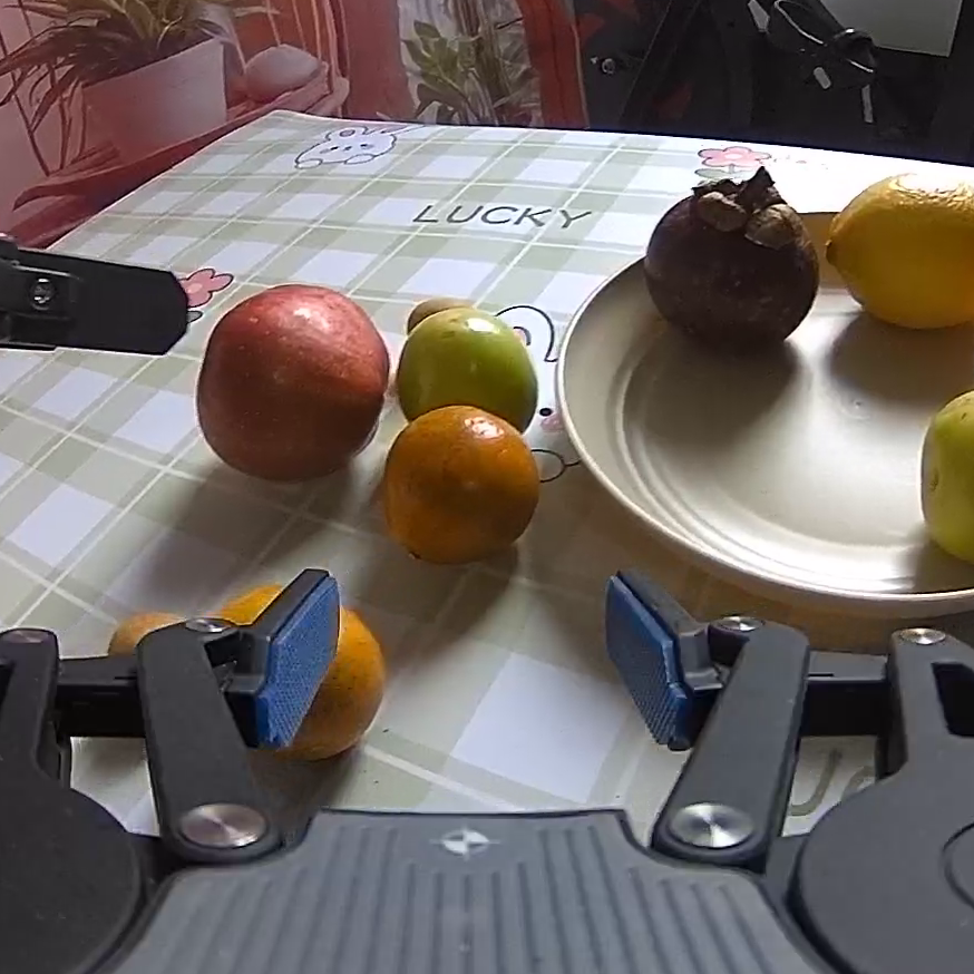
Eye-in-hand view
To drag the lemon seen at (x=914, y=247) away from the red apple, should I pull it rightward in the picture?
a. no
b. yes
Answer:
b
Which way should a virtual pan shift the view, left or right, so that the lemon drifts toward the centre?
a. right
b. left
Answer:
a
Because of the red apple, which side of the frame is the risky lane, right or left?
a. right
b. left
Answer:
b
